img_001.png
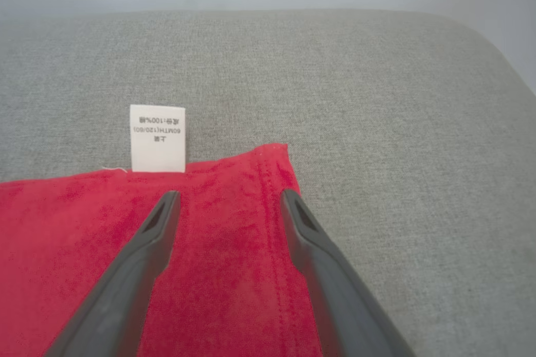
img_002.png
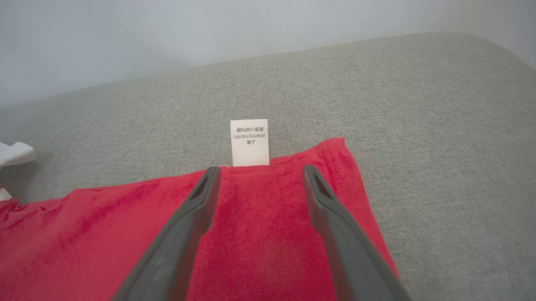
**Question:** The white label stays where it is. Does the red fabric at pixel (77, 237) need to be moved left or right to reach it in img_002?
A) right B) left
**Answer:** A

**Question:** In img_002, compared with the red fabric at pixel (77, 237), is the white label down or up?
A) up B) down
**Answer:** A

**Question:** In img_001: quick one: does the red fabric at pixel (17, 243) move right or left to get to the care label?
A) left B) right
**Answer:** B

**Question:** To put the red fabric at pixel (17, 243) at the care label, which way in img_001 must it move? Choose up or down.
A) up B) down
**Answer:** A

